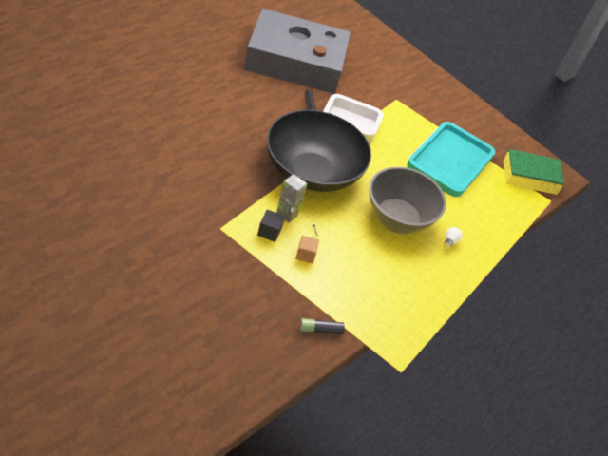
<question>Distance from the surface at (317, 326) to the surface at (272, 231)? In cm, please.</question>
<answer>18.3</answer>
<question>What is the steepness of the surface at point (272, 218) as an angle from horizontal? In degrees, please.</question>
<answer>0</answer>
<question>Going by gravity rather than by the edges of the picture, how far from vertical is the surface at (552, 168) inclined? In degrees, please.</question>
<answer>90</answer>
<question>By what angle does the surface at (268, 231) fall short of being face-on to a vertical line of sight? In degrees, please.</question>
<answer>89</answer>
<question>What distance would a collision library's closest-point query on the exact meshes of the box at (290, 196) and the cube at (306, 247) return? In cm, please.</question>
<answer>4.9</answer>
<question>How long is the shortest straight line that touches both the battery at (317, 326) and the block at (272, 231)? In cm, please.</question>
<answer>15.5</answer>
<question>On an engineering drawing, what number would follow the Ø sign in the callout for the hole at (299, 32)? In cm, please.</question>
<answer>4.5</answer>
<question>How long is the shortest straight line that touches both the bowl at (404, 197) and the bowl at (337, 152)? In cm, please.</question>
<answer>1.5</answer>
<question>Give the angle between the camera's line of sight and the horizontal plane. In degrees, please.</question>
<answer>48</answer>
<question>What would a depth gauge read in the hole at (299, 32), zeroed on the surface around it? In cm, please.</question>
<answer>1.6</answer>
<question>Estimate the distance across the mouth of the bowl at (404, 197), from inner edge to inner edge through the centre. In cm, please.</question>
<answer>12.6</answer>
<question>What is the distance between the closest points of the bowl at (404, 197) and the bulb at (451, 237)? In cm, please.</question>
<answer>2.9</answer>
